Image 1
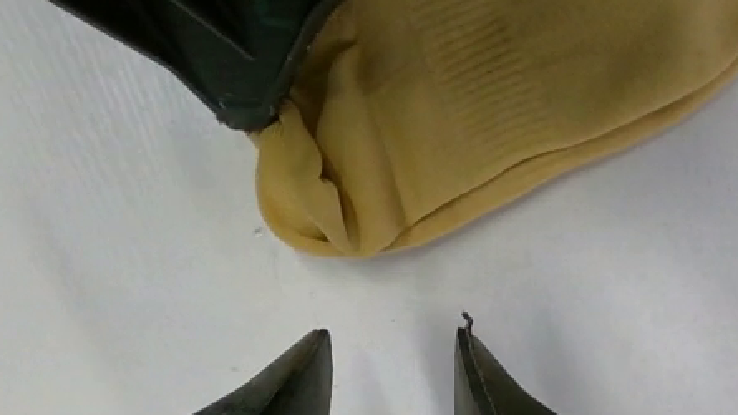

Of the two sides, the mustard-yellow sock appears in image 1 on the right.
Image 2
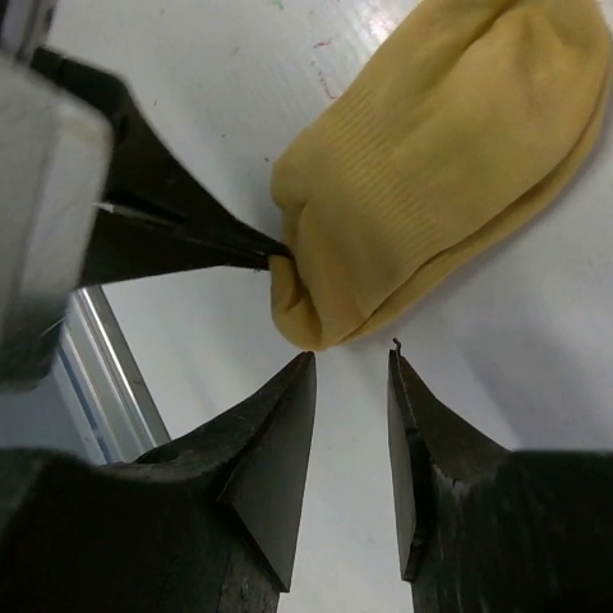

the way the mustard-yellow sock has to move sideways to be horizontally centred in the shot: left.
